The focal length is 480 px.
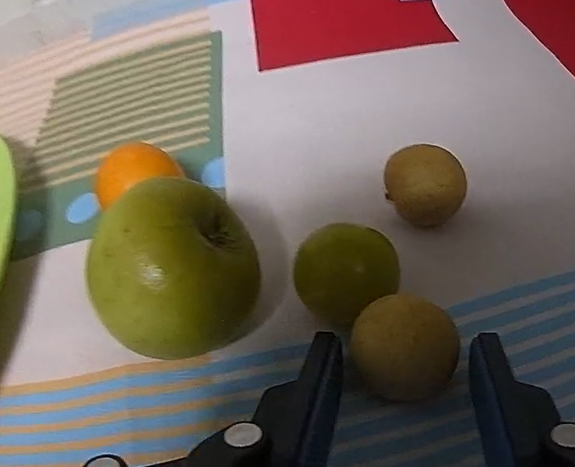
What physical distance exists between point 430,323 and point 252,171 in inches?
4.02

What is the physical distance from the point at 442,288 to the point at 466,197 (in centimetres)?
4.0

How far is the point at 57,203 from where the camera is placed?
0.20 m

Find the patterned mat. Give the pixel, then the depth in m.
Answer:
(333,85), 0.214 m

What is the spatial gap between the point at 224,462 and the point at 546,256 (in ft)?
0.39

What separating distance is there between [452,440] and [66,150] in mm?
208

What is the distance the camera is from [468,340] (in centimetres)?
12.8

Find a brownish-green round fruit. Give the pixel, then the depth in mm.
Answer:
[405, 346], 105 mm

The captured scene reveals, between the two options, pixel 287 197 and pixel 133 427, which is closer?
pixel 133 427

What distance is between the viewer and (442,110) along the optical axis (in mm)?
193

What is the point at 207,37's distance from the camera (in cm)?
25.4

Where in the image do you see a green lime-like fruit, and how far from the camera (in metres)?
[347, 272], 0.124 metres

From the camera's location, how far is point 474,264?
143 millimetres

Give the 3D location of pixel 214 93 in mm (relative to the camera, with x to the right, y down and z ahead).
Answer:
(-37, -66, 224)

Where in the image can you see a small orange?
(135, 172)

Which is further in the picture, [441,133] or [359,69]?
[359,69]

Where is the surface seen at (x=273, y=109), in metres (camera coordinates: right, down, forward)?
(-0.007, -0.054, 0.209)

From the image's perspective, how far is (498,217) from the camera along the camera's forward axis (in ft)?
0.50

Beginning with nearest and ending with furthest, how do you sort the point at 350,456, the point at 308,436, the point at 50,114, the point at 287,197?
the point at 308,436 < the point at 350,456 < the point at 287,197 < the point at 50,114

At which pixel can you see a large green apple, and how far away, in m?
[174, 266], 0.113 m

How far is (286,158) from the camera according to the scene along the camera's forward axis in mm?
188

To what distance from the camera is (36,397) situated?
139 mm
